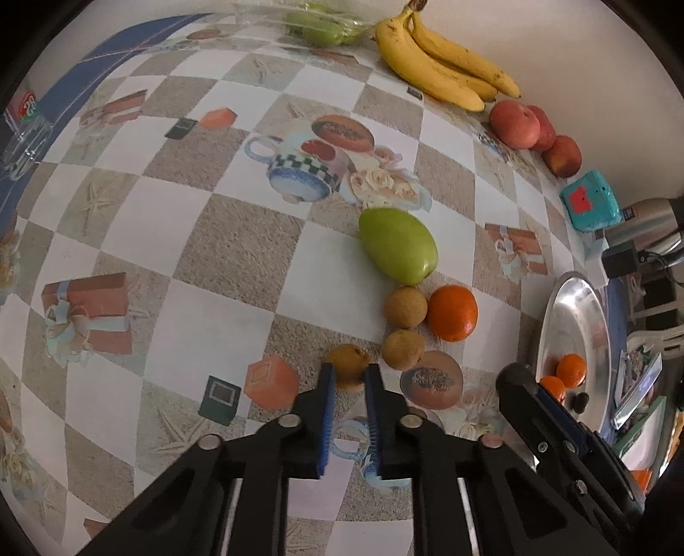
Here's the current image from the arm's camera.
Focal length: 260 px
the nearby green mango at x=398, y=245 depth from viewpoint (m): 0.138
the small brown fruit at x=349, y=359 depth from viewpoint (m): 0.130
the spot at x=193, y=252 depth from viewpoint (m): 0.134
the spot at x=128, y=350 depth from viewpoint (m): 0.112
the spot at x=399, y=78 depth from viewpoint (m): 0.223
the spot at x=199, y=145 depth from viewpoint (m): 0.146
